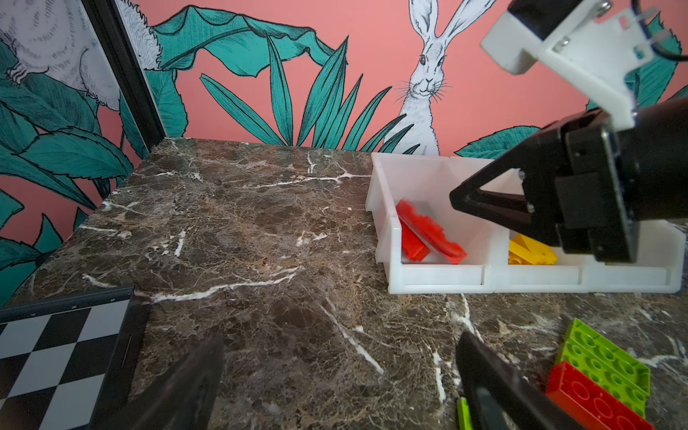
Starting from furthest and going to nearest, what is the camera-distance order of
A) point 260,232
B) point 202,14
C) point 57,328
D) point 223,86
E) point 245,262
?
point 223,86 > point 202,14 > point 260,232 > point 245,262 > point 57,328

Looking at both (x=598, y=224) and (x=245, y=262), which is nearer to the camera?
(x=598, y=224)

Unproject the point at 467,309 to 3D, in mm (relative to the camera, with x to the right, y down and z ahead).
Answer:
(151, 110, 279)

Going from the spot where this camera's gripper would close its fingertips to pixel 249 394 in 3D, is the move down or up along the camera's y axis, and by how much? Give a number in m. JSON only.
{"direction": "down", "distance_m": 0.097}

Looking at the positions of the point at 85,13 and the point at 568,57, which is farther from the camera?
the point at 85,13

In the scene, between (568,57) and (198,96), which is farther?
(198,96)

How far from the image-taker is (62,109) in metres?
0.330

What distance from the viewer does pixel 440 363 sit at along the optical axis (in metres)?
0.236

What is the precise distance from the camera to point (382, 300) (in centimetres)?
27.6

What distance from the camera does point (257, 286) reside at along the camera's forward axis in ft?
0.899

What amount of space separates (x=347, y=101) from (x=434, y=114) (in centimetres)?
18.6

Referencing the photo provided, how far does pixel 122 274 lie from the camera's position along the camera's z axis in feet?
0.881

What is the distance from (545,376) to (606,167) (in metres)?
0.226

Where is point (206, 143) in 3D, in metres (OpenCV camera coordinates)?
(-0.255, -0.118, 0.472)

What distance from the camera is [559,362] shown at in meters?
0.243

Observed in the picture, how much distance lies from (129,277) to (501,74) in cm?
66.0

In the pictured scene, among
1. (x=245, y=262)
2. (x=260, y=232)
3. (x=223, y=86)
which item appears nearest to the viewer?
(x=245, y=262)

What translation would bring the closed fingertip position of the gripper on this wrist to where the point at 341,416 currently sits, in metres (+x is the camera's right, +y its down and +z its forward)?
(0.005, 0.111, 0.107)

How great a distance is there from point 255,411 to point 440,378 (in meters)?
0.166

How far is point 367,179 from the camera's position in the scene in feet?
1.445

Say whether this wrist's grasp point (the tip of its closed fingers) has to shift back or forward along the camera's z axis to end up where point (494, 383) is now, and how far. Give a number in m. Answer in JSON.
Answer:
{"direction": "back", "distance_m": 0.021}

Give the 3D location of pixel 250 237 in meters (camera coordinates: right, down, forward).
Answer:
(-0.115, 0.037, 0.321)

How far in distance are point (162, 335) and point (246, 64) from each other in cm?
41.2

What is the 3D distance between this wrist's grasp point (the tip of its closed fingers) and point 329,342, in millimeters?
164

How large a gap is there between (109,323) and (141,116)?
0.403 meters

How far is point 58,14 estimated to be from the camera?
322 millimetres

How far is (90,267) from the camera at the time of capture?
0.887ft
